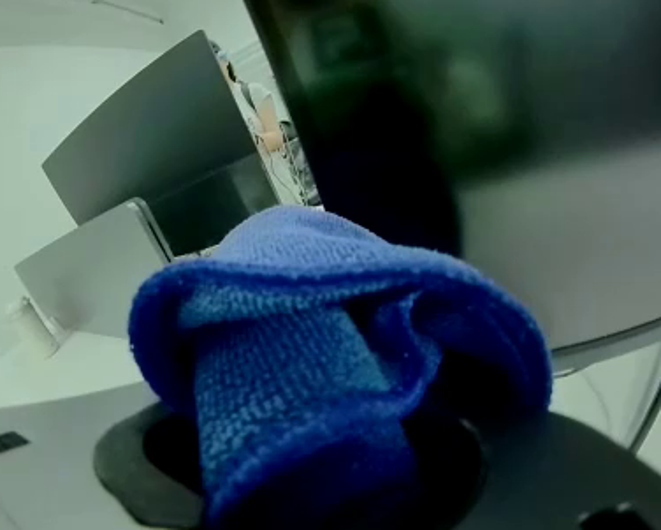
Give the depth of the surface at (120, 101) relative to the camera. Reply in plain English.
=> Close to 0.345 meters.
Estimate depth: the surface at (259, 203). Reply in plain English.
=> It's 0.453 meters away.
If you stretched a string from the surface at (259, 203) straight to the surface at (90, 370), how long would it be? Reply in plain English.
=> Best guess: 0.524 meters.
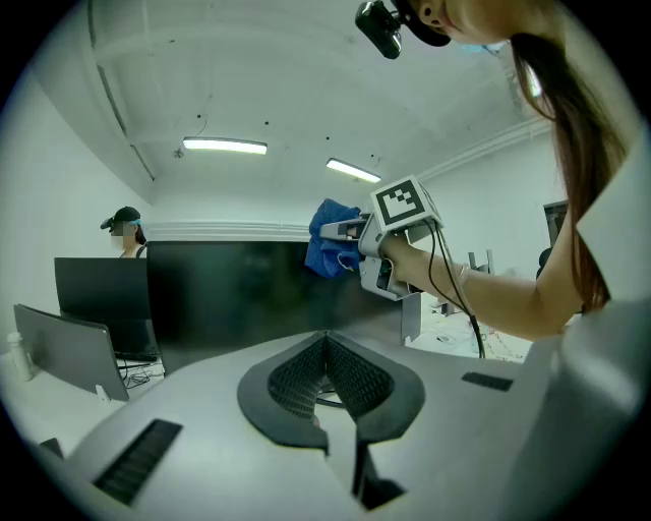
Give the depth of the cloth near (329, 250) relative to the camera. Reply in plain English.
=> Close to 0.280 meters.
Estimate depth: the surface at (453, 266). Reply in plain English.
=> It's 0.163 meters away.
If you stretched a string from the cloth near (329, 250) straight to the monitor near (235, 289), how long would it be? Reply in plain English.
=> Best guess: 0.182 meters.
